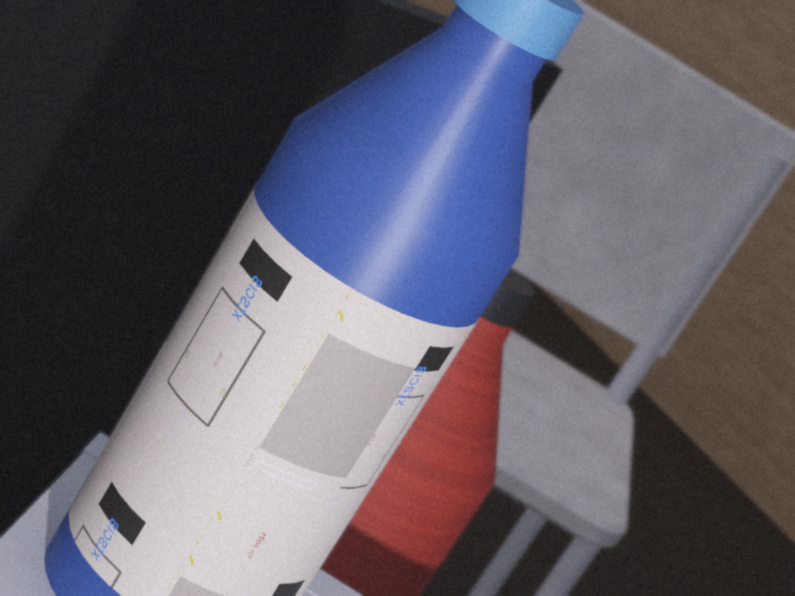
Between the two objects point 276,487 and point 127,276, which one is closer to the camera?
point 276,487

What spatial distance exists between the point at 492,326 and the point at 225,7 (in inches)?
8.30

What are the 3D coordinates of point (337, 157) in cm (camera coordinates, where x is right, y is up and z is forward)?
(-1.4, 3.4, 45.5)

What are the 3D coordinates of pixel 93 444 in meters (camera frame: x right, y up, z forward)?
(-0.093, -0.045, 0.582)

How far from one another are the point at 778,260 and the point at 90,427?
303.5cm

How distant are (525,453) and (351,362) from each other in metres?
1.562

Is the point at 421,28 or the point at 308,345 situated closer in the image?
the point at 308,345

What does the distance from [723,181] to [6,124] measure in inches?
59.75

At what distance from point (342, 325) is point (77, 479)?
138 mm

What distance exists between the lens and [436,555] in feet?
2.570

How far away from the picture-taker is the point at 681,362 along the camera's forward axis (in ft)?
13.085

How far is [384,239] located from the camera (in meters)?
0.451

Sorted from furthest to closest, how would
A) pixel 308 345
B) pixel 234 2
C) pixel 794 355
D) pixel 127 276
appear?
1. pixel 794 355
2. pixel 127 276
3. pixel 234 2
4. pixel 308 345

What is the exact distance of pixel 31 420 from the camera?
950mm

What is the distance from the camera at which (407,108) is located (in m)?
0.455

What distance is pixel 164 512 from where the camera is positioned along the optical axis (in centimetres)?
48.0

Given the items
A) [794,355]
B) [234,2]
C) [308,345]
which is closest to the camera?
[308,345]

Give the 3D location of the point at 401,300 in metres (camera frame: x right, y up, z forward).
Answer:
(0.001, -0.001, 0.457)

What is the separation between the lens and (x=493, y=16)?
0.451 metres

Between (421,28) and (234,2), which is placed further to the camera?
(421,28)

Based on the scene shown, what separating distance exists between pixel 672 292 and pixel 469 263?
1856 mm

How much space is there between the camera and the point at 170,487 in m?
0.479

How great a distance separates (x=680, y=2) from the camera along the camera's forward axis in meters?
4.160
